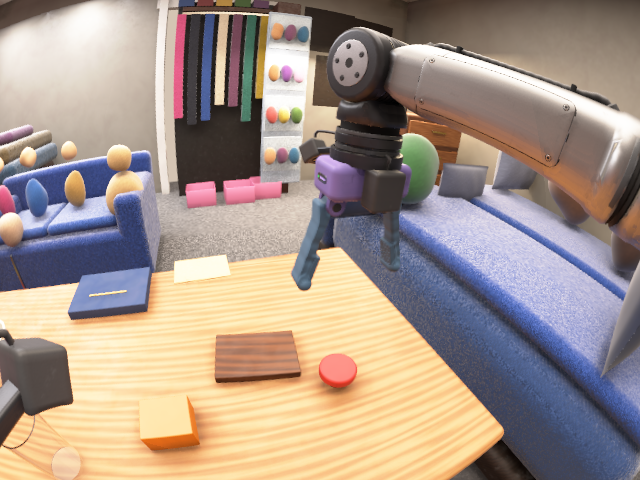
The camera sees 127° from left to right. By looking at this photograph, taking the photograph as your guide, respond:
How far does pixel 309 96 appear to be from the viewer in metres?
3.200

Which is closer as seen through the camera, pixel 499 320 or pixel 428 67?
pixel 428 67

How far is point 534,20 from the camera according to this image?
1.578 metres

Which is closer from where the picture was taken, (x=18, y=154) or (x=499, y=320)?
(x=499, y=320)

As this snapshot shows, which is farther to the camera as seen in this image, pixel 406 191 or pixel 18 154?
pixel 18 154

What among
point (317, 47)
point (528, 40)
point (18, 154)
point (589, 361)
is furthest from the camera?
point (317, 47)

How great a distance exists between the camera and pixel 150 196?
1761 mm

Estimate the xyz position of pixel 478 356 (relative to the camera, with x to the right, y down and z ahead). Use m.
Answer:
(0.512, 0.376, 0.786)

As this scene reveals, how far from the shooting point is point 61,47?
169.7 cm

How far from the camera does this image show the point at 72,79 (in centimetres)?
194.9

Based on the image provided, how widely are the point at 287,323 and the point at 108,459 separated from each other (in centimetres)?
38.0

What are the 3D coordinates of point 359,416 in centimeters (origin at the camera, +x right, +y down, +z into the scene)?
(5.5, 24.7, 35.1)

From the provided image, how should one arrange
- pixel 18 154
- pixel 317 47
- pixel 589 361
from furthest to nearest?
pixel 317 47
pixel 18 154
pixel 589 361

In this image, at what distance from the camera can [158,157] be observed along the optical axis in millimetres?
2758

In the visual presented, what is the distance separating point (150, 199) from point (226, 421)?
1850 millimetres

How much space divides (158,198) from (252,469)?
3.194 metres

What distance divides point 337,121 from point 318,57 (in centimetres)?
86.9

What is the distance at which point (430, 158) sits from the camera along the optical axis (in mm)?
1201

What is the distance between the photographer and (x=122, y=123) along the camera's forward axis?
97.09 inches

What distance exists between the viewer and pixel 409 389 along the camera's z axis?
39.4cm

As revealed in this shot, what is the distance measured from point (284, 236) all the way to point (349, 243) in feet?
3.001

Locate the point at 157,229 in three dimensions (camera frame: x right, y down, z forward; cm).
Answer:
(-123.0, -7.9, 195.5)

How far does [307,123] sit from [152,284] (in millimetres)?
3204
